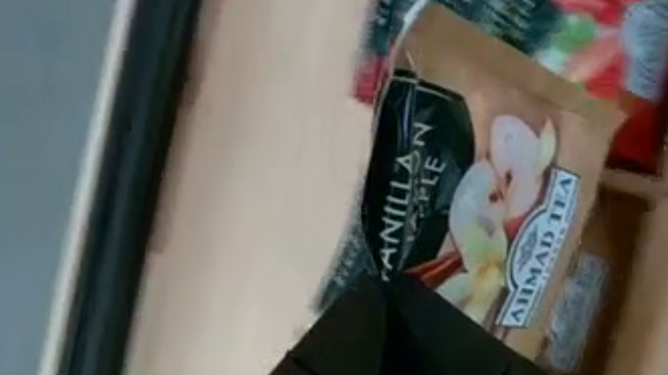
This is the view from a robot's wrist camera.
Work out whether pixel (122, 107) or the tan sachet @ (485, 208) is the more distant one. pixel (122, 107)
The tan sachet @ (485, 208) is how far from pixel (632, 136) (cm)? 7.6
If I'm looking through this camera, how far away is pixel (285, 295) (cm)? 24.5
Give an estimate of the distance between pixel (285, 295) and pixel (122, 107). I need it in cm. 9.9
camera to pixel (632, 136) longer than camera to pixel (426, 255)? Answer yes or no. Yes.
